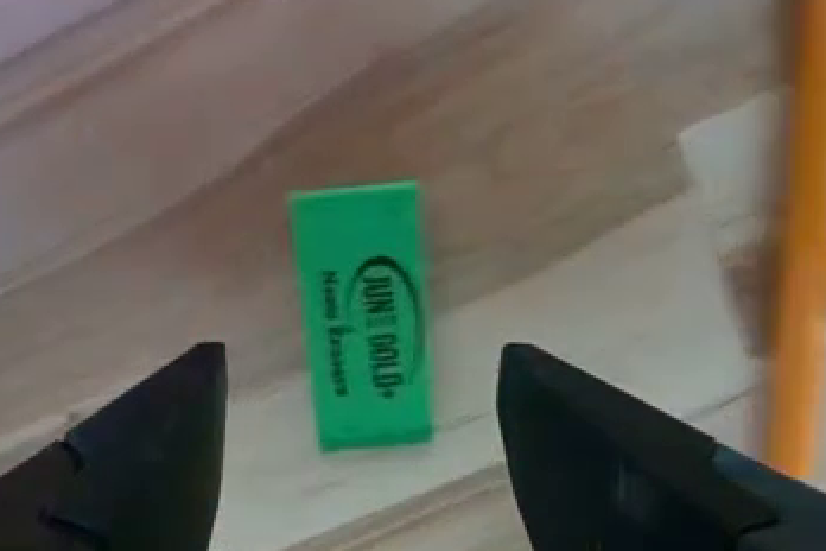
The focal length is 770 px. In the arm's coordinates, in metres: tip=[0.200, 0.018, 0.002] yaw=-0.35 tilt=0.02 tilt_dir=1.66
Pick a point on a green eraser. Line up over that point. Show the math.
Green eraser: pixel (359, 312)
Spot straight below the gripper: (368, 320)
Error right in the image: about 0.000 m
Error up in the image: about 0.001 m
Image right, in the arm's axes = (cos(yaw), sin(yaw)) = (cos(-0.35), sin(-0.35)) = (0.939, -0.343)
Image up, in the arm's axes = (-sin(yaw), cos(yaw)) = (0.343, 0.939)
Move = error right * image right + error up * image up = 0.000 * (0.939, -0.343) + 0.001 * (0.343, 0.939) = (0.000, 0.001) m
Target = tip + move = (0.200, 0.018) + (0.000, 0.001) = (0.200, 0.019) m
Length of the move = sqrt(0.000^2 + 0.001^2) = 0.001 m
Already lined up (within 0.02 m)? 0.001 < 0.02, so yes
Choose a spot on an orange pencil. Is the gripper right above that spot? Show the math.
Orange pencil: pixel (817, 124)
Spot straight below the gripper: (368, 320)
Error right in the image: about 0.070 m
Error up in the image: about 0.033 m
Image right, in the arm's axes = (cos(yaw), sin(yaw)) = (cos(-0.35), sin(-0.35)) = (0.939, -0.343)
Image up, in the arm's axes = (-sin(yaw), cos(yaw)) = (0.343, 0.939)
Move = error right * image right + error up * image up = 0.070 * (0.939, -0.343) + 0.033 * (0.343, 0.939) = (0.077, 0.007) m
Target = tip + move = (0.200, 0.018) + (0.077, 0.007) = (0.277, 0.025) m
Length of the move = sqrt(0.077^2 + 0.007^2) = 0.077 m
Lined up (within 0.02 m)? 0.077 >= 0.02, so no
